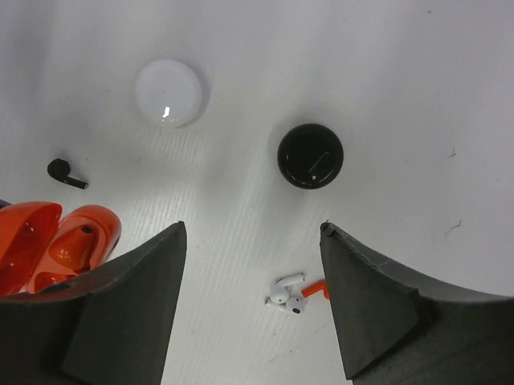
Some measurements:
> If this photo were flipped upside down, would the black round disc near [311, 154] appear below the white round disc near [169, 91]?
no
> To carry something from the black round disc near [311, 154] over to the white round disc near [169, 91], which direction in the camera image does the arm travel, left or right?
left
> To shift a zoomed-in viewing window from the black round disc near [311, 154] over to the white round disc near [169, 91], would the window move right or left?
left
